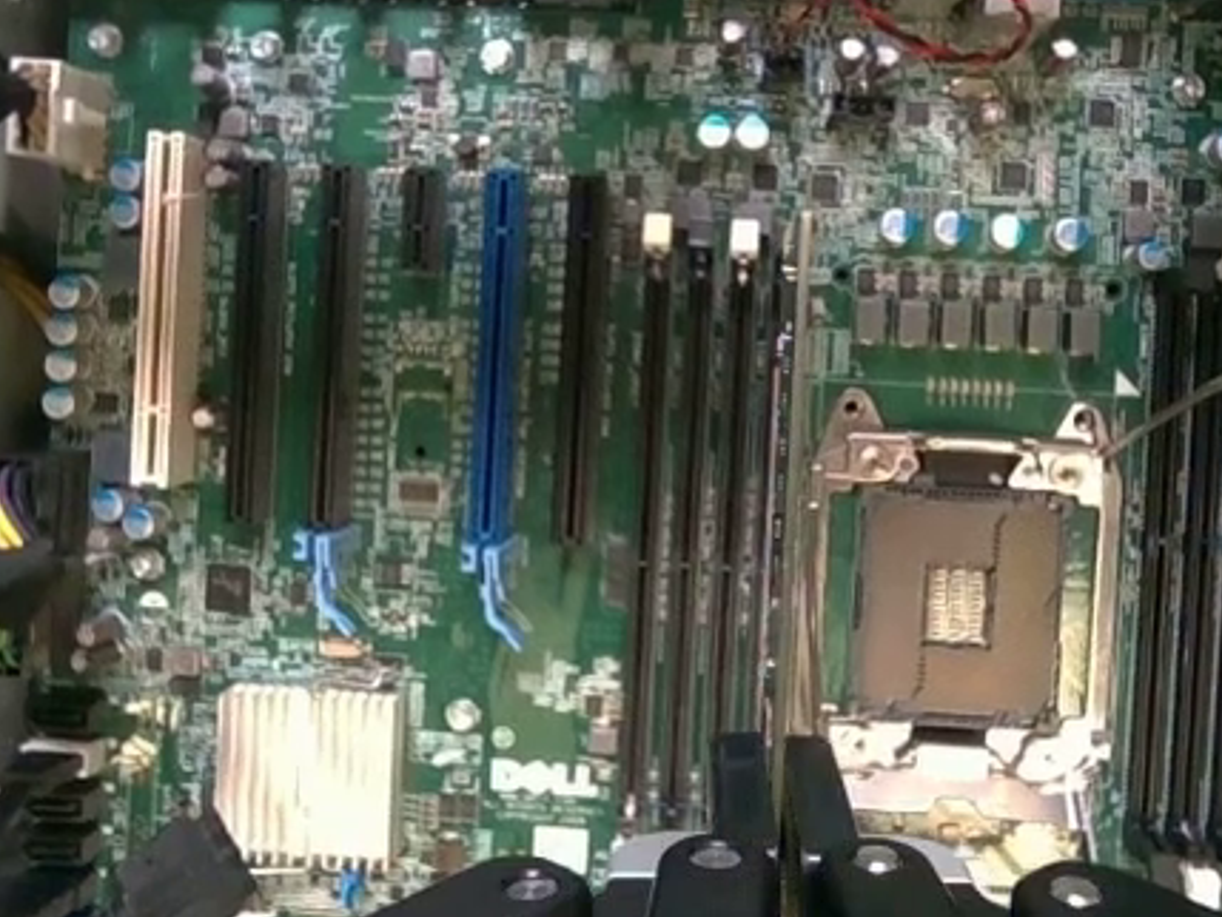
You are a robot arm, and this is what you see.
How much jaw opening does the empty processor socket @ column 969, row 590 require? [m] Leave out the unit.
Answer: 0.048
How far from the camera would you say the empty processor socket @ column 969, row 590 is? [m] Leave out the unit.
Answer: 0.276
